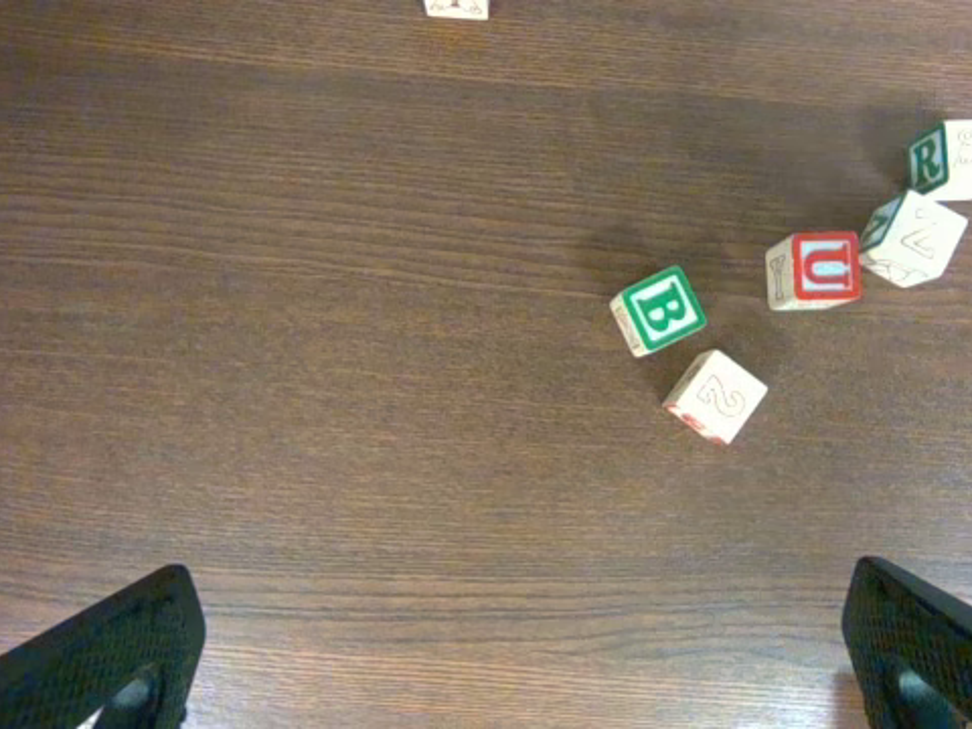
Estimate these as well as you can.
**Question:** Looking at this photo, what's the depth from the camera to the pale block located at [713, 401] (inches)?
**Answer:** about 11.3 inches

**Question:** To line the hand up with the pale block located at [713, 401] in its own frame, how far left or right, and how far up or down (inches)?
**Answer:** 3.2 inches to the right; 2.7 inches down

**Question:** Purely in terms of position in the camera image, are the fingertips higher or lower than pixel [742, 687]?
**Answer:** higher

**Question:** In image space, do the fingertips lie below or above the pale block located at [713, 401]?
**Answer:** below

